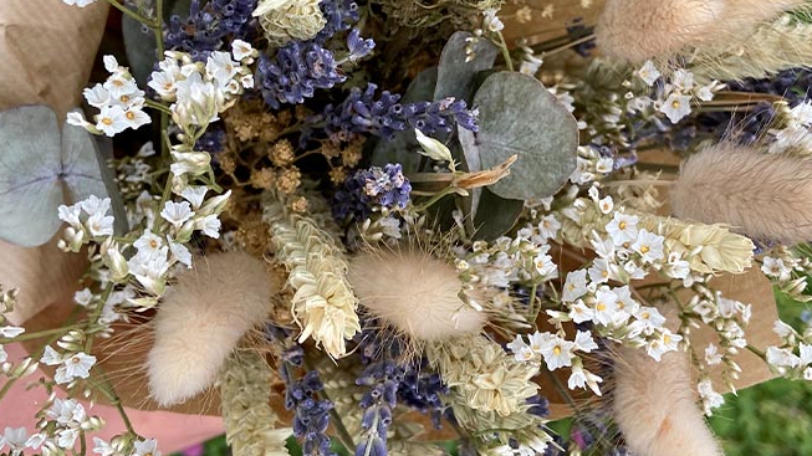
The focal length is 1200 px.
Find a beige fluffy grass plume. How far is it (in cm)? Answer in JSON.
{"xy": [706, 1], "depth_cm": 23.5}
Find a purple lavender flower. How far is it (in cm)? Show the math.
Pixel: (393, 114)
Edges: (311, 117), (475, 116)
Size in pixels = sqrt((475 - 311)**2 + (117 - 116)**2) = 164 px
Real size ~ 3.4 cm
Distance from the camera = focal length * real size / size in pixels = 1200 * 3.4 / 164 = 24.9 cm
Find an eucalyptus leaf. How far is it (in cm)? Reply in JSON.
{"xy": [18, 173], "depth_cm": 25.9}
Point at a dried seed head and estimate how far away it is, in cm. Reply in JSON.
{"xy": [780, 195], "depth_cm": 24.0}
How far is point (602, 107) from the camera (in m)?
0.285
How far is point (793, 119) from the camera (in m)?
0.261
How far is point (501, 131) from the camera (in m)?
0.249
